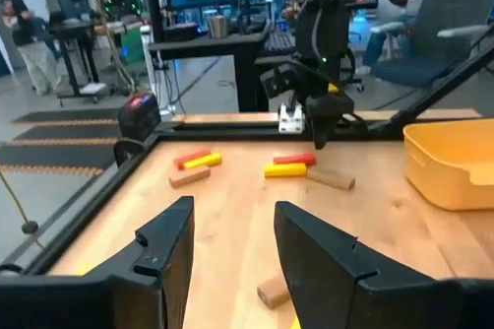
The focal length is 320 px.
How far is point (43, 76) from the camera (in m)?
4.37
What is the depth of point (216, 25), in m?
1.21
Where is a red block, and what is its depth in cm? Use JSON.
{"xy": [305, 158], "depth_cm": 59.5}
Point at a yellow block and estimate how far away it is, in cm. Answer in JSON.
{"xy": [277, 170], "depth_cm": 56.8}
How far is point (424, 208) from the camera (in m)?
0.45
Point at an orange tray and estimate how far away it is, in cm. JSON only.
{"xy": [459, 153], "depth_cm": 52.8}
